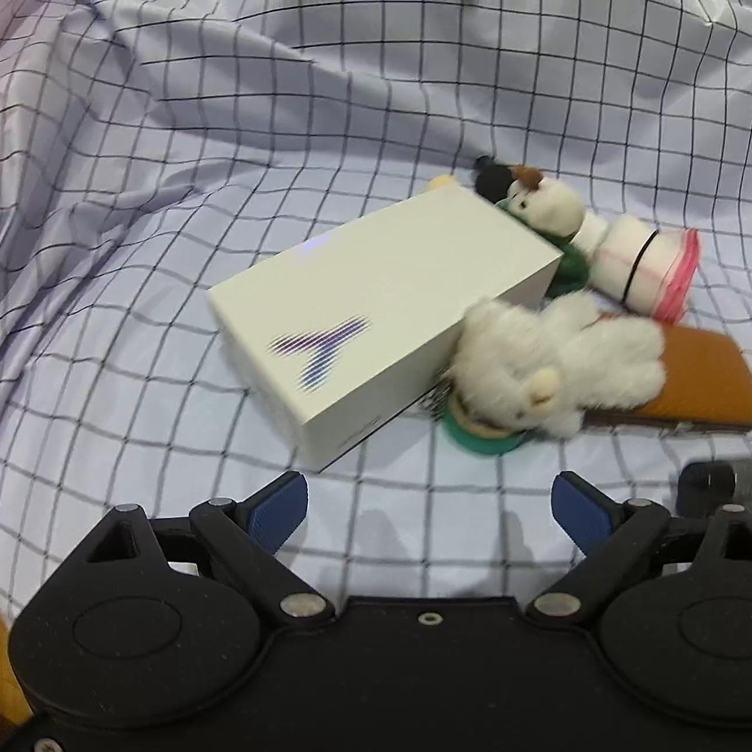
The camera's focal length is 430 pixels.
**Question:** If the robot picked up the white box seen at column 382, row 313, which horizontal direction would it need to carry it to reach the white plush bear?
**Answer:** right

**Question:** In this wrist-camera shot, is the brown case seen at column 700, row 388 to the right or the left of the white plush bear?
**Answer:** right

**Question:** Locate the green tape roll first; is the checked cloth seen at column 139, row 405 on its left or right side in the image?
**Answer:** left

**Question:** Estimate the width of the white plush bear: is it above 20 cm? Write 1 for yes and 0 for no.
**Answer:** 0

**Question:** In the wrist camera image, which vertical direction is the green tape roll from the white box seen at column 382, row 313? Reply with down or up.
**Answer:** down

